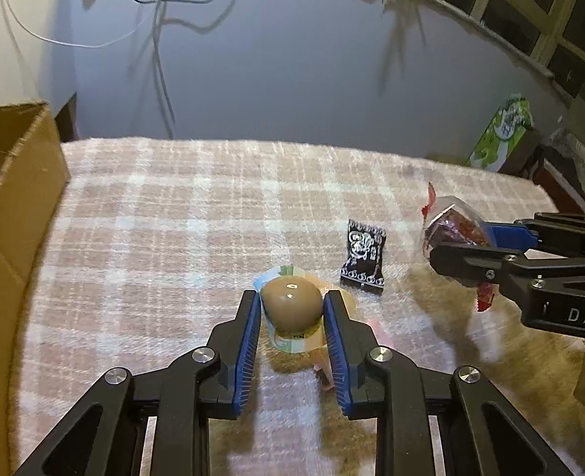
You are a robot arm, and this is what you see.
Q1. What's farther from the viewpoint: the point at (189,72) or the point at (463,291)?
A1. point at (189,72)

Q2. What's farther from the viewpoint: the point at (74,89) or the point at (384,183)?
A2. point at (74,89)

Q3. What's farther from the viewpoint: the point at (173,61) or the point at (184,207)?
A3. point at (173,61)

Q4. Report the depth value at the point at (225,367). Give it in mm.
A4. 75

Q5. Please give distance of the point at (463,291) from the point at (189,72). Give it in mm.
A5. 601

